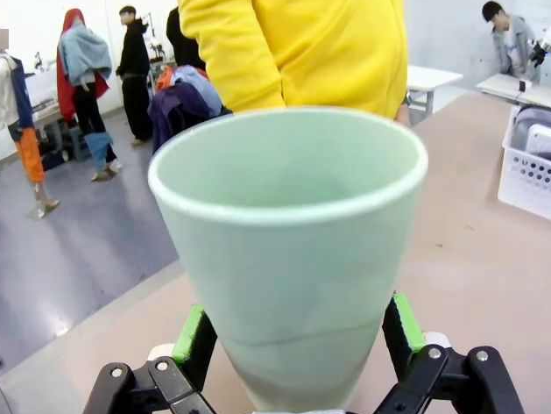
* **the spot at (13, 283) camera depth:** 160.2 cm.
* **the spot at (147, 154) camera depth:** 321.4 cm.
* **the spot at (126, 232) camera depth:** 201.0 cm.
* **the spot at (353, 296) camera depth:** 8.4 cm.
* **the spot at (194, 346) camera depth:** 10.5 cm.
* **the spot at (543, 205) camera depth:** 29.7 cm.
